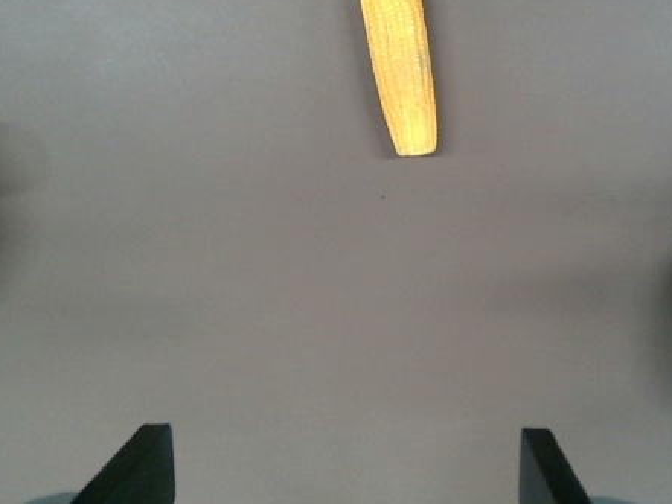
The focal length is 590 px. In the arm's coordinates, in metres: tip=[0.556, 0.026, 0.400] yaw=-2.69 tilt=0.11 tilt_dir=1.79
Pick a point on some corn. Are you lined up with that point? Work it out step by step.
Corn: pixel (392, 5)
Going straight down, the gripper lands at: (385, 197)
Offset right in the image: about 0.009 m
Offset up in the image: about 0.163 m
Image right, in the arm's axes = (cos(yaw), sin(yaw)) = (cos(-2.69), sin(-2.69)) = (-0.900, -0.436)
Image up, in the arm's axes = (-sin(yaw), cos(yaw)) = (0.436, -0.900)
Move = offset right * image right + offset up * image up = 0.009 * (-0.900, -0.436) + 0.163 * (0.436, -0.900) = (0.063, -0.151) m
New position = tip + move = (0.556, 0.026) + (0.063, -0.151) = (0.619, -0.125) m
Distance to move = sqrt(0.063^2 + (-0.151)^2) = 0.164 m
Lined up (within 0.02 m)? 0.164 >= 0.02, so no
